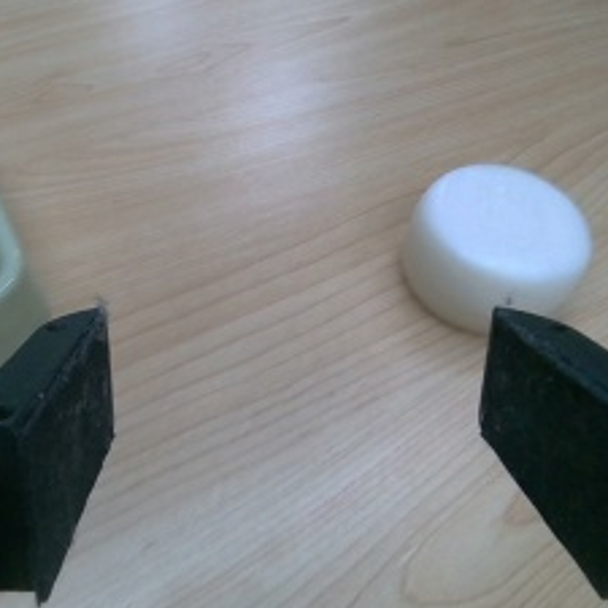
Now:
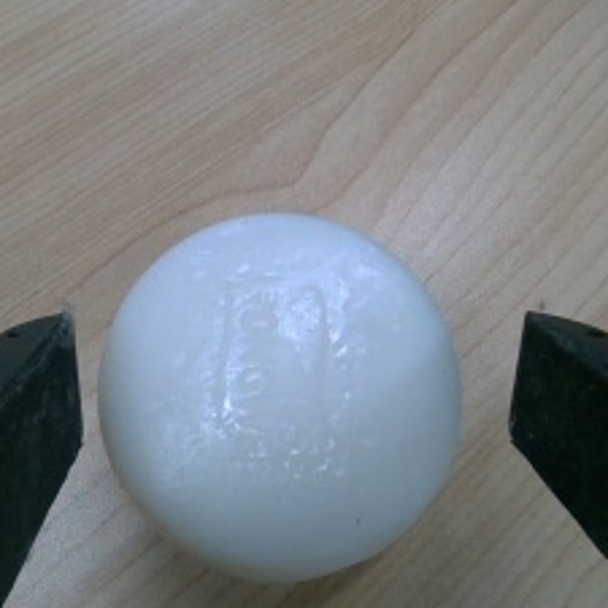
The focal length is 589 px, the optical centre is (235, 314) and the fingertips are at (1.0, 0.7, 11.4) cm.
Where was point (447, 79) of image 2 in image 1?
[564, 158]
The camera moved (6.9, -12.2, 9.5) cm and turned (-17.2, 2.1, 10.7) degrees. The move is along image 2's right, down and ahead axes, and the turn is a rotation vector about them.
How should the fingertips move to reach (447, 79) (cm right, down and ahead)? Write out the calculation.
Match in image 1: (564, 158)
Lens distortion: small
Corrected for the turn = (564, 158) rotated by (17.2, -2.1, -10.7) degrees = (528, -117)
Parallax in y = -117 − 79 = -196 px
Pixels from centre = -117 − 314 = -431 px
Depth = (focal length × move down − pixels from centre × move ahead) / parallax = (589 × (-12.2) − (-431) × 9.5) / (-196) = (-7185.8 − (-4094.5)) / (-196) = -3091.3 / (-196) = 15.8 cm
Right of the camera = (x − centre x) × depth / focal length = (447 − 235) × 15.8 / 589 = 5.7 cm
Down from the camera = (y − centre y) × depth / focal length = (79 − 314) × 15.8 / 589 = -6.3 cm
Offset = (right, down, depth) − fingertips = (5.7, -6.3, 15.8) − (1.0, 0.7, 11.4) = (4.7, -7.0, 4.4) cm
Would the fingertips close on that exact spot? no
